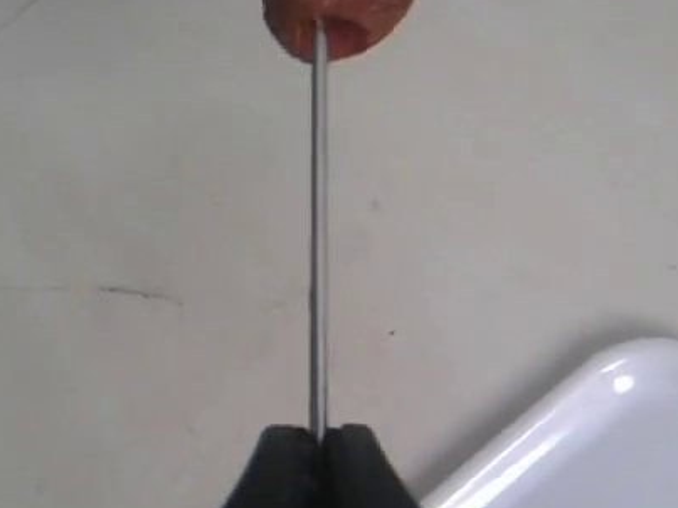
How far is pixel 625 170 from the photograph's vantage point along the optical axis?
0.358 m

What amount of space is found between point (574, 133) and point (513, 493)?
0.167m

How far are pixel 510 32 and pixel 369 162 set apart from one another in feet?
0.329

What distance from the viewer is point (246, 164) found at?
46.7 cm

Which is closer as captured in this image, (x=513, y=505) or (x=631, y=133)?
(x=513, y=505)

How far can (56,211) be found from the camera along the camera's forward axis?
0.521m

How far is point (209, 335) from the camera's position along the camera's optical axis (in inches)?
15.97

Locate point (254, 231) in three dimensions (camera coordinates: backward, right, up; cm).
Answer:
(-43.4, -4.4, 1.2)

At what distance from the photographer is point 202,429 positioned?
37.6 cm

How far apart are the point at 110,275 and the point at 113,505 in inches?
5.48

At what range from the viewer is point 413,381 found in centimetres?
34.4

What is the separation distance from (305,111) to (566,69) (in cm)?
14.4

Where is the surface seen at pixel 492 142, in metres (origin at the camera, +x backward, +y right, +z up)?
(-0.398, 0.073, 0.053)

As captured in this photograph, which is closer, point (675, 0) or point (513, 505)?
point (513, 505)

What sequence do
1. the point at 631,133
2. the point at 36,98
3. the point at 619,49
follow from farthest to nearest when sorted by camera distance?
the point at 36,98 > the point at 619,49 > the point at 631,133

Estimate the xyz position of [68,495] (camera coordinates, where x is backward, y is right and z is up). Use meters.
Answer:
(-0.388, -0.127, -0.114)

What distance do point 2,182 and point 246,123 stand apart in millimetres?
197

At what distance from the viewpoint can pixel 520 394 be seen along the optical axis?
1.054 feet

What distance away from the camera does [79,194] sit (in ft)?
1.707

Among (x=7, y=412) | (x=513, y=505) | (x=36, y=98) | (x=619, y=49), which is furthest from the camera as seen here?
(x=36, y=98)

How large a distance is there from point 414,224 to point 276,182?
9.3 cm

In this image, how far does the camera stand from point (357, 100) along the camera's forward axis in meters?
0.457

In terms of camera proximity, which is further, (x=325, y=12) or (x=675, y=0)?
(x=675, y=0)
